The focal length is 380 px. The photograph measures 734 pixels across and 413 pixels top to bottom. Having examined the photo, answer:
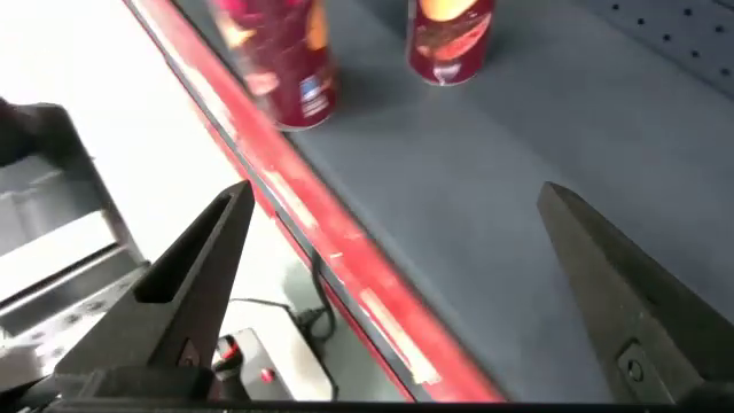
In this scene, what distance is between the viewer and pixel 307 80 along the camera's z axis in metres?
0.25

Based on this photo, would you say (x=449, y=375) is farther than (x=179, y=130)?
No

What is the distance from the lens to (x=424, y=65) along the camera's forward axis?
0.30m

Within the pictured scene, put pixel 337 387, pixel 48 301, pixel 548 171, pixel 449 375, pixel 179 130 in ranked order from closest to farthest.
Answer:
pixel 449 375
pixel 548 171
pixel 48 301
pixel 337 387
pixel 179 130

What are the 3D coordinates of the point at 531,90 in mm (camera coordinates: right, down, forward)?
(137, -96, 305)

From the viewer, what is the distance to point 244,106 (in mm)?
326

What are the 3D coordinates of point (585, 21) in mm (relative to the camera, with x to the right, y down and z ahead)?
(200, -169, 336)

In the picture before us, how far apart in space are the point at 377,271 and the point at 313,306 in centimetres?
91.1

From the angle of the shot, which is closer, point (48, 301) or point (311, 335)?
point (48, 301)

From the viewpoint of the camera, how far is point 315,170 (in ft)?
0.94

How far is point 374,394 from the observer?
1.03 meters

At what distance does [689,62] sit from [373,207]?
290 millimetres

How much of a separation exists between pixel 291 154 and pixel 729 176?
320 millimetres

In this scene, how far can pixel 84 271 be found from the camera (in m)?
0.40

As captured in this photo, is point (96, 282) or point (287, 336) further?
point (287, 336)

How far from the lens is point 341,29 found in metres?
0.35

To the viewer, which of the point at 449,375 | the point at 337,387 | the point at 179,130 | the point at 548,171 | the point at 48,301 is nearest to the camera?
the point at 449,375

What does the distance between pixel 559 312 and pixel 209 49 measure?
0.36 meters

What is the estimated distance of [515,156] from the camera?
0.28 m

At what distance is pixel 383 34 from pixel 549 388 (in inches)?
12.04

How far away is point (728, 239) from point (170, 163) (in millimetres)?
1510

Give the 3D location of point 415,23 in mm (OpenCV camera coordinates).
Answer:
(38, -134, 272)

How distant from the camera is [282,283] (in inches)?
45.73
